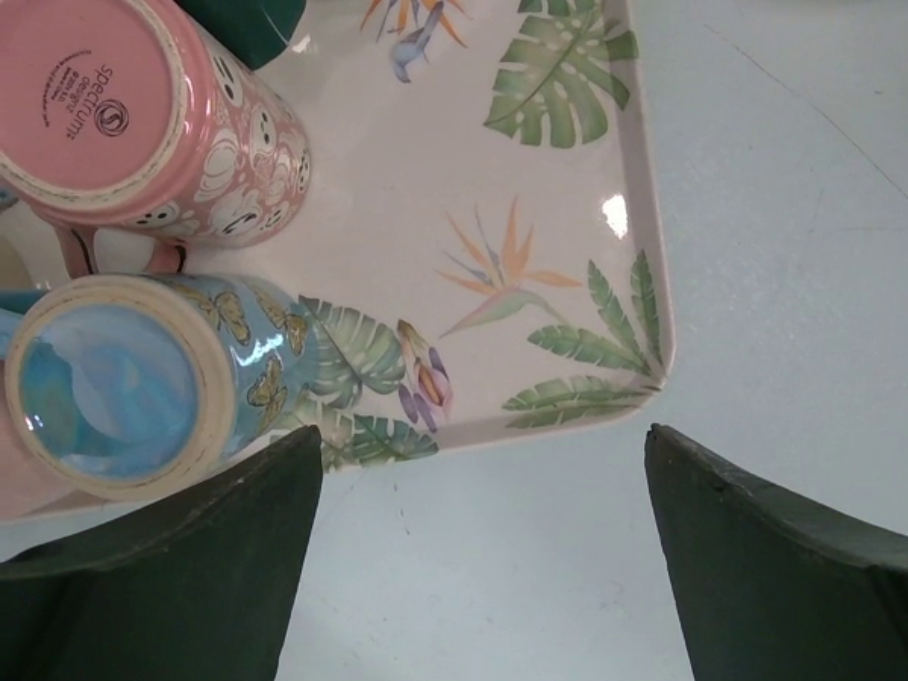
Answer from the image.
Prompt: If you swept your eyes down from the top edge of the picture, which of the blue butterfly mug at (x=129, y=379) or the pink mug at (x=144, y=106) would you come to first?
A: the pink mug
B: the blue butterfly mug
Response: A

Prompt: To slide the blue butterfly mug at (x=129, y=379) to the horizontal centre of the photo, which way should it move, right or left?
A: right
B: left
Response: A

